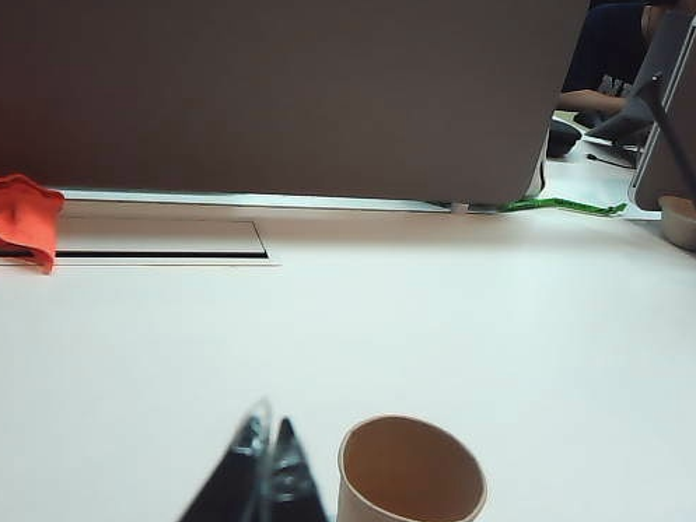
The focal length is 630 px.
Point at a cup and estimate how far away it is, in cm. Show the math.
Location: (408, 473)
Edge pixels: (340, 469), (479, 469)
Size in pixels = 479 − 340 = 139 px
Physical size ≈ 7.2 cm
Distance = focal length × physical size ÷ size in pixels = 630 × 7.2 ÷ 139 = 32.6 cm
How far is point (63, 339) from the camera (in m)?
0.518
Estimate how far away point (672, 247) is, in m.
0.958
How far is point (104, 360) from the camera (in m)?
0.502
